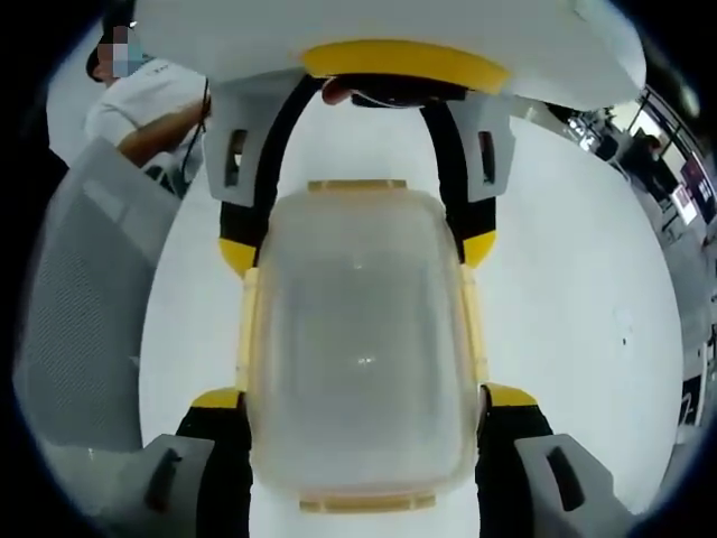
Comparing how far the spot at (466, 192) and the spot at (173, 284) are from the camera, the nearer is the spot at (466, 192).
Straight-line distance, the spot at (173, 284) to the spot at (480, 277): 0.304 metres.
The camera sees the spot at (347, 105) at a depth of 0.321 metres.
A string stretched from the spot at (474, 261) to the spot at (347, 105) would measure 0.348 metres.
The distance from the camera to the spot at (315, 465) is 0.124 metres.
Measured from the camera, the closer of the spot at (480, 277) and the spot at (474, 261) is the spot at (474, 261).
